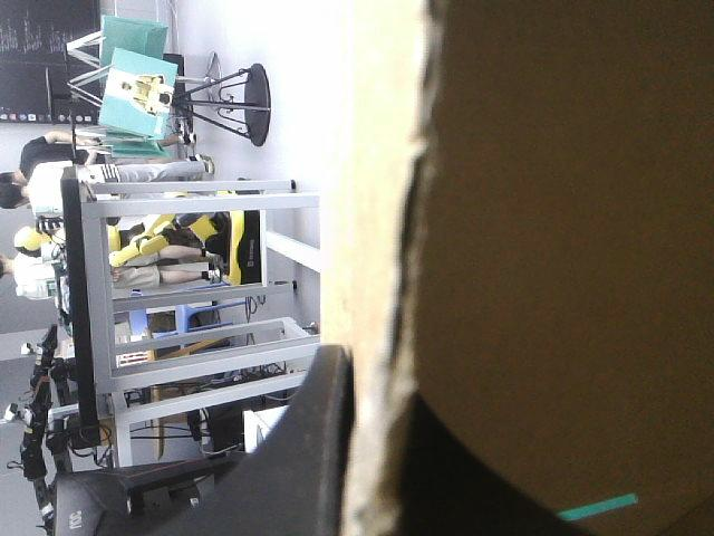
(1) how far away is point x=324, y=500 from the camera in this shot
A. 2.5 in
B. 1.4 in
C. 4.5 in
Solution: A
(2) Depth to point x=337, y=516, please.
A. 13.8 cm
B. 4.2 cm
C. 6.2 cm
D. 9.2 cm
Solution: C
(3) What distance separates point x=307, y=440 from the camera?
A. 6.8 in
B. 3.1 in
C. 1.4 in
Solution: B
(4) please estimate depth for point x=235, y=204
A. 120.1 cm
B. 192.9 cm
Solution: B
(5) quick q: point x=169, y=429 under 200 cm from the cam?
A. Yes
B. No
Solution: B
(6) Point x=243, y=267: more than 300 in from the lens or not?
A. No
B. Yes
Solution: A
